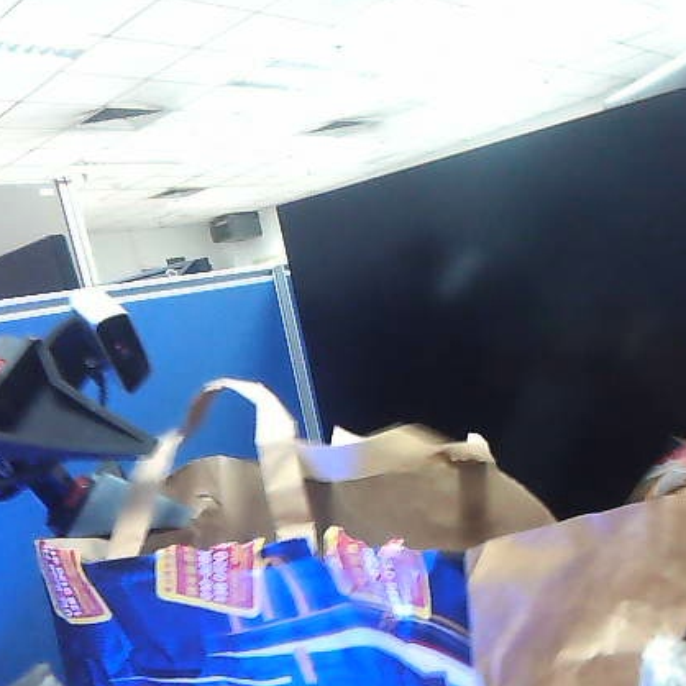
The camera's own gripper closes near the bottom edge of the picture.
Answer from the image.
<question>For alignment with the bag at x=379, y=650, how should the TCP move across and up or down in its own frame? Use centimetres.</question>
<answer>left by 1.4 cm, then down by 22.0 cm</answer>
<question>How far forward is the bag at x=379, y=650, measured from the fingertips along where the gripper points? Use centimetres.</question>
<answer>18.1 cm</answer>
